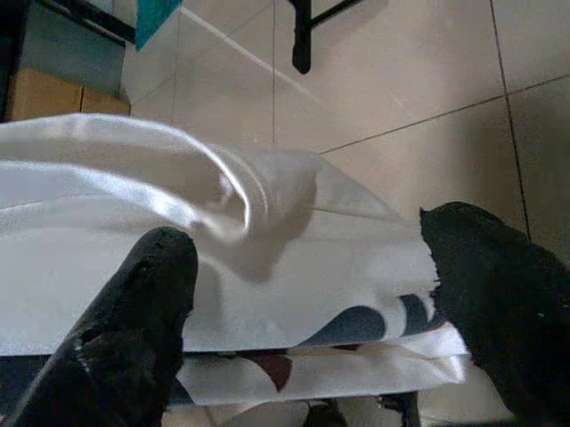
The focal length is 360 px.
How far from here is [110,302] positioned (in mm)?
65

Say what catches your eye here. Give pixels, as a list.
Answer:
- shirt (266, 268)

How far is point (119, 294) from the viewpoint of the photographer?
67mm

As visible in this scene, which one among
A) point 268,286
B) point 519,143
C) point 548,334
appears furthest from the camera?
point 519,143

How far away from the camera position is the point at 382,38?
2.689 ft

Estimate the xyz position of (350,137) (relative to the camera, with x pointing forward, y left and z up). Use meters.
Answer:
(0.827, -0.148, 0.165)

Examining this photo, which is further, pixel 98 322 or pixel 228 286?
pixel 228 286

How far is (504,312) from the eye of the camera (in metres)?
0.068

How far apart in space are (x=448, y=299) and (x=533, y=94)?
71.9 centimetres

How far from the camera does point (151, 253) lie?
7.9 centimetres

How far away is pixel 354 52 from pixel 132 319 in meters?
0.908

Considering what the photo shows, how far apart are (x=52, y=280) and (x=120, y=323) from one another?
5.8cm

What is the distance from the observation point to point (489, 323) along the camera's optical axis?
0.072 m

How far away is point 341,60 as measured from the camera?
0.876 meters

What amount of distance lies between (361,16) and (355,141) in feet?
1.048

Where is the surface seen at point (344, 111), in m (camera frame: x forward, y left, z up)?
(0.851, -0.137, 0.231)

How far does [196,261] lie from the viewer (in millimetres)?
98
